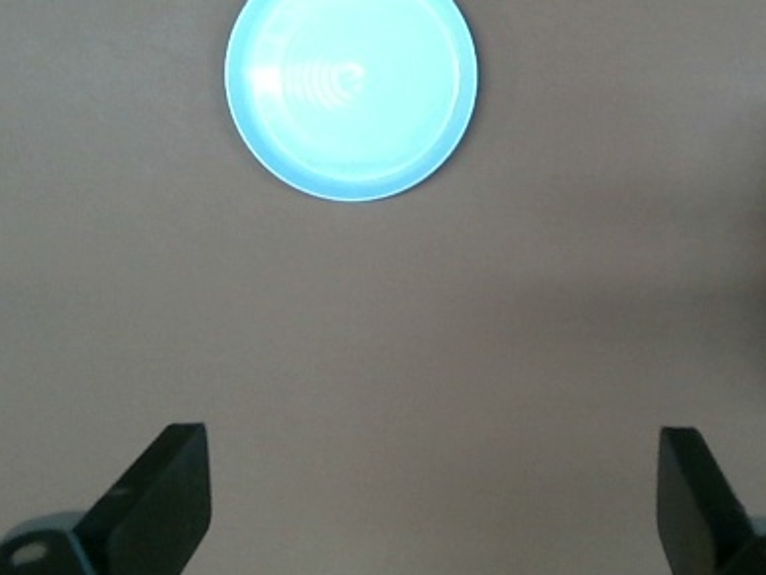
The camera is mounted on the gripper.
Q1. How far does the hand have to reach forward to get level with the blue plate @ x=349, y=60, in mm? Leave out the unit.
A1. 422

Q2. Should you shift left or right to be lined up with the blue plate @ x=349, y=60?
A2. left

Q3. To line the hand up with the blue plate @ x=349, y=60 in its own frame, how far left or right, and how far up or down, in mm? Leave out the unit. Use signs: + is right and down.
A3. (-89, -117)

